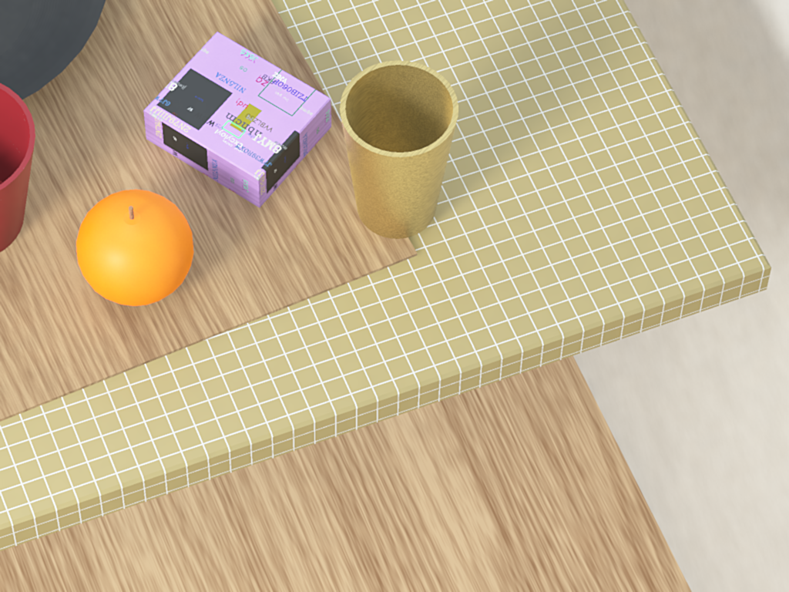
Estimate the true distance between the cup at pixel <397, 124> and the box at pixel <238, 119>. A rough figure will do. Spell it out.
nine centimetres
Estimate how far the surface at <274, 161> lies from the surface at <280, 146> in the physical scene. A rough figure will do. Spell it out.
one centimetre
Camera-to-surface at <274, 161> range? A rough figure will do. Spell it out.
one hundred seventy-four centimetres
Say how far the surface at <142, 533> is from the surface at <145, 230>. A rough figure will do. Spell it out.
eighty-eight centimetres
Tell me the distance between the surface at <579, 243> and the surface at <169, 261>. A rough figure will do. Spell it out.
twenty-four centimetres
